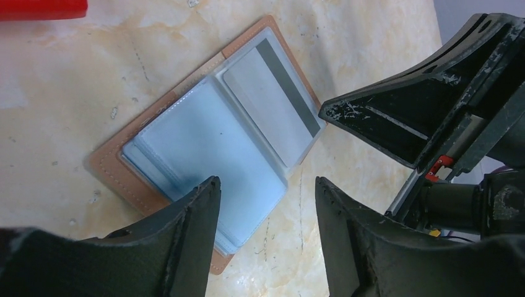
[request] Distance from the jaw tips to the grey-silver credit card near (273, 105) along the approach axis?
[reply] 70 millimeters
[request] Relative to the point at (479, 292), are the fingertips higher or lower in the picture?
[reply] higher
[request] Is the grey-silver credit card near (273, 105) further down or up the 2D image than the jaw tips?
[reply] up
